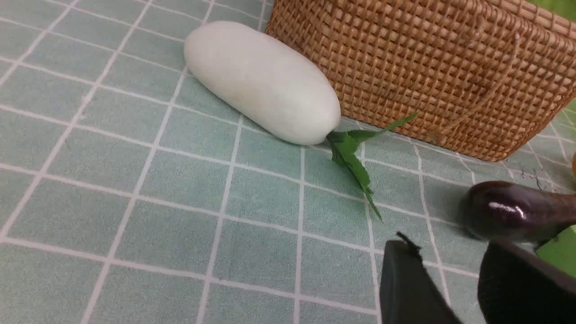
How far is the surface at column 31, row 128 to the surface at column 227, row 75? Measure in centimetres. Use a full sentence.

distance from the surface at column 31, row 128 to the surface at column 227, row 75 is roughly 12.3 centimetres

Which of the surface at column 227, row 75 and the surface at column 31, row 128 is at the greater distance from the camera? Use a full sentence.

Comparing the surface at column 227, row 75 with the surface at column 31, row 128, the object at greater depth is the surface at column 227, row 75.

Camera-to-surface at column 298, row 83 range? Measure in centimetres. Use a full sentence.

The distance between the lens and the surface at column 298, row 83 is 27.3 centimetres.

So how far away from us is the surface at column 215, row 88 in this picture? Measure in centimetres. Use a full sentence.

The depth of the surface at column 215, row 88 is 30.0 centimetres.

I'm trying to tell which is farther from the camera, the surface at column 408, row 177 or the surface at column 303, row 242. Use a full sentence.

As for the surface at column 408, row 177 and the surface at column 303, row 242, the farther away is the surface at column 408, row 177.

Quick one: depth of the surface at column 538, row 306? Measure in centimetres. Use a full sentence.

The distance from the camera to the surface at column 538, row 306 is 8.9 centimetres.

How far is it from the surface at column 303, row 242 over to the surface at column 215, row 88? Measure in centimetres. Use a full sentence.

In the real scene, the surface at column 303, row 242 and the surface at column 215, row 88 are separated by 13.2 centimetres, point to point.

